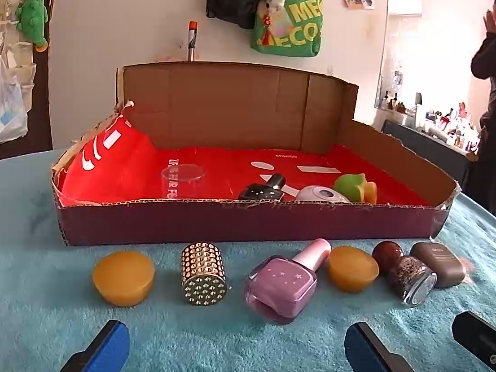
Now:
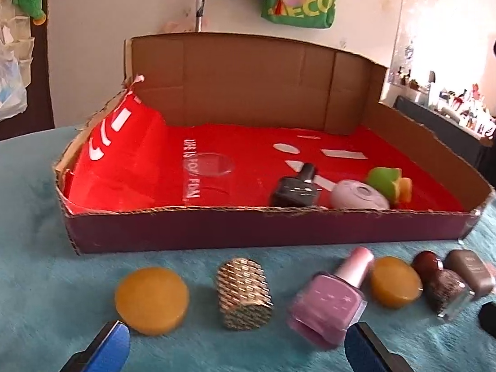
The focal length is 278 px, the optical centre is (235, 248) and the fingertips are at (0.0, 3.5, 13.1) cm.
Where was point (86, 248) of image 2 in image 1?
[74, 240]
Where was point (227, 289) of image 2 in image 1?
[187, 265]
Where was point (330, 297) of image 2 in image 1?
[281, 274]
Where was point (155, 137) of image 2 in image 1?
[142, 156]
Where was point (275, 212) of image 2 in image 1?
[232, 204]
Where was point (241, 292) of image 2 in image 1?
[199, 267]
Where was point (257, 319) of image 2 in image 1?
[213, 293]
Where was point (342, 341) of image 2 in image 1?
[295, 315]
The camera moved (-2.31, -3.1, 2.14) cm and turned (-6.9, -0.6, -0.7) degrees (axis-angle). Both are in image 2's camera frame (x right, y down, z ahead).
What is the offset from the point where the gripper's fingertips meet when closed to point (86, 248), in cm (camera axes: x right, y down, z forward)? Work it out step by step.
Match in image 1: (74, 240)
Lens distortion: large, but it has little effect on this depth
With the camera's turn undone = (74, 240) rotated by (6.9, 0.6, 0.7) degrees = (76, 204)
Shift in y = 204 − 248 = -44 px
Pixels from centre = 204 − 248 = -44 px
Depth = (focal length × move down − pixels from centre × move ahead) / shift = (278 × (-3.1) − (-44) × 2.14) / (-44) = (-861.8 − (-94.16)) / (-44) = -767.64 / (-44) = 17.4 cm
Right of the camera ≈ -10.3 cm
Down from the camera ≈ 0.0 cm
From the fingertips = (right, down, depth) − fingertips = (-10.3, 0.0, 17.4) − (0.0, 3.5, 13.1) = (-10.3, -3.5, 4.3) cm
Between the fingers? no
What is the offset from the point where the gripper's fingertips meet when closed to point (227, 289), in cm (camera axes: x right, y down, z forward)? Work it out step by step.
Match in image 1: (187, 265)
Lens distortion: small
With the camera's turn undone = (187, 265) rotated by (6.9, 0.6, 0.7) degrees = (190, 231)
Shift in y = 231 − 289 = -58 px
Pixels from centre = 231 − 248 = -17 px
Depth = (focal length × move down − pixels from centre × move ahead) / shift = (278 × (-3.1) − (-17) × 2.14) / (-58) = (-861.8 − (-36.38)) / (-58) = -825.42 / (-58) = 14.2 cm
Right of the camera = (x − centre x) × depth / focal length = (227 − 235) × 14.2 / 278 = -0.4 cm
Down from the camera = (y − centre y) × depth / focal length = (289 − 248) × 14.2 / 278 = 2.1 cm
From the fingertips = (right, down, depth) − fingertips = (-0.4, 2.1, 14.2) − (0.0, 3.5, 13.1) = (-0.4, -1.4, 1.1) cm
Between the fingers? maybe
